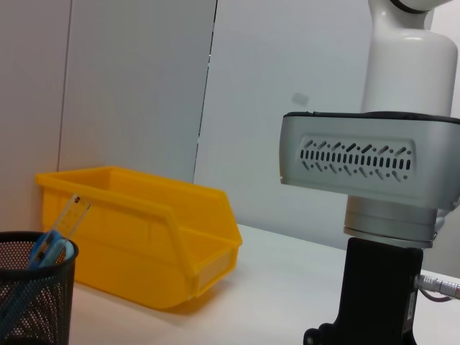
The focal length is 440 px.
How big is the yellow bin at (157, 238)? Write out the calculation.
Real span ≈ 23.7 cm
Edge pixels: (42, 217), (235, 259)
Span in pixels = √((235 − 42)² + (259 − 217)²) = 198 px
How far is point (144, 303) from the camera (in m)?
0.480
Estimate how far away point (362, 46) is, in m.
0.786
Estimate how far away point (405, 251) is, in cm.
29.1
